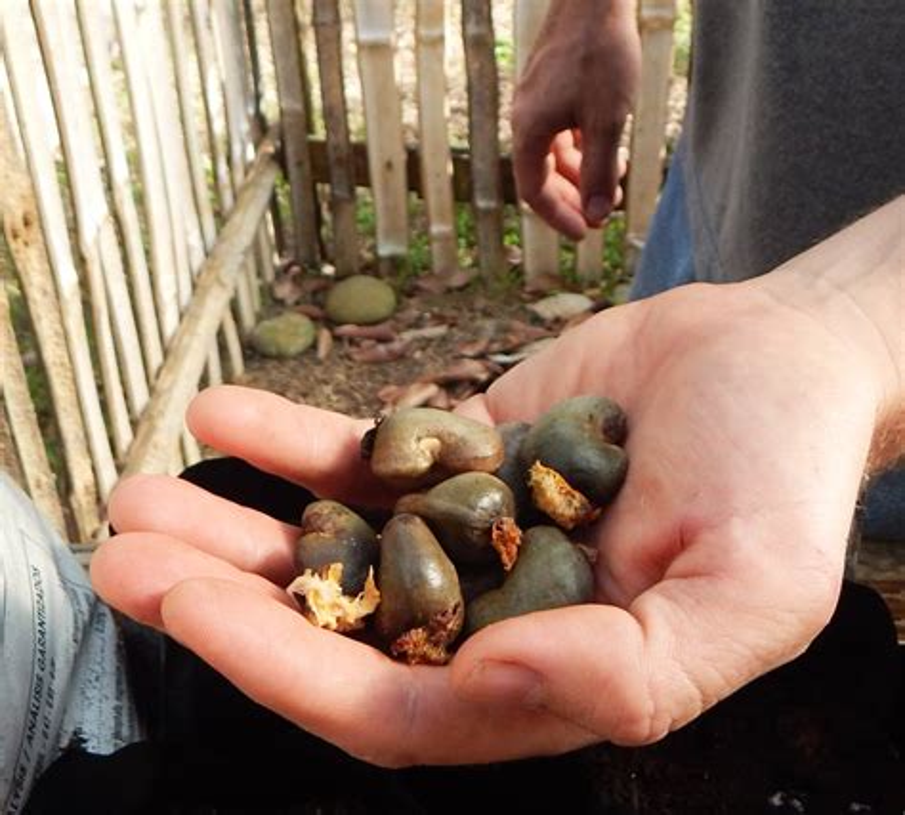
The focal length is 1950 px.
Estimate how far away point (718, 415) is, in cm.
40.8
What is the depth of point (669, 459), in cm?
41.8
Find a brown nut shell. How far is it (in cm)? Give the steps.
Pixel: (417, 592)
Edges: (405, 514), (428, 663)
Apparent size = √((428 - 405)² + (663 - 514)²) = 151 px
Actual size ≈ 3.2 cm
Depth = focal length · actual size / apparent size = 1950 · 3.2 / 151 = 41.3 cm
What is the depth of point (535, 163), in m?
0.607
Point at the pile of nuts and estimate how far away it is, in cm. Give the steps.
Pixel: (464, 525)
Edges: (304, 613), (625, 434)
Apparent size = √((625 - 304)² + (613 - 434)²) = 368 px
Actual size ≈ 8.2 cm
Depth = focal length · actual size / apparent size = 1950 · 8.2 / 368 = 43.5 cm
